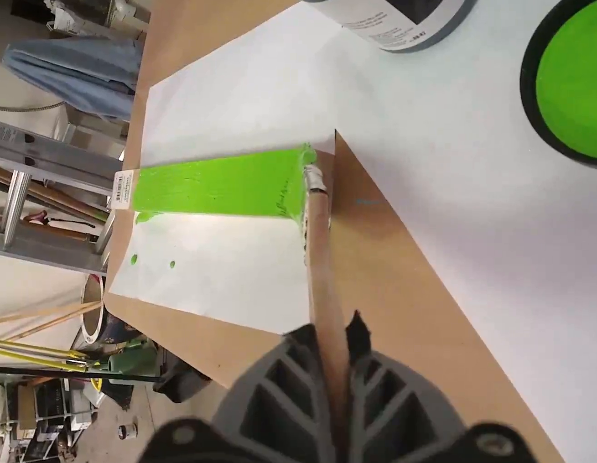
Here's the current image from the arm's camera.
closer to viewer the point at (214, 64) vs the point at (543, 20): The point at (543, 20).
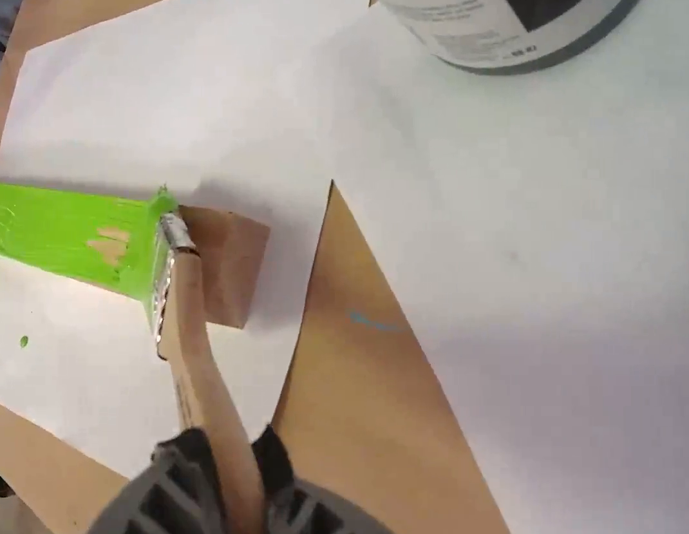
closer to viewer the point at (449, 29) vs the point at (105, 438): The point at (449, 29).
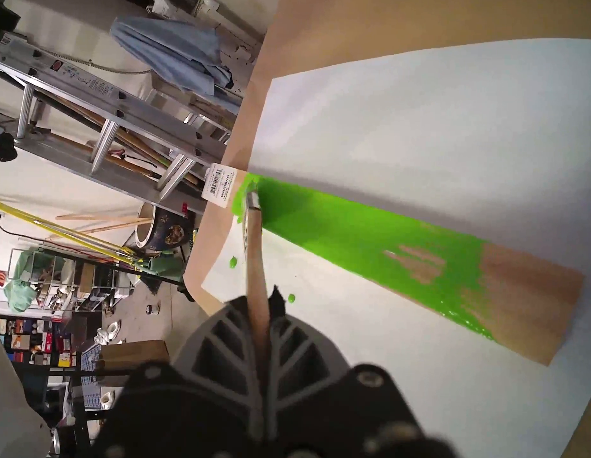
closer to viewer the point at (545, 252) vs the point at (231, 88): The point at (545, 252).
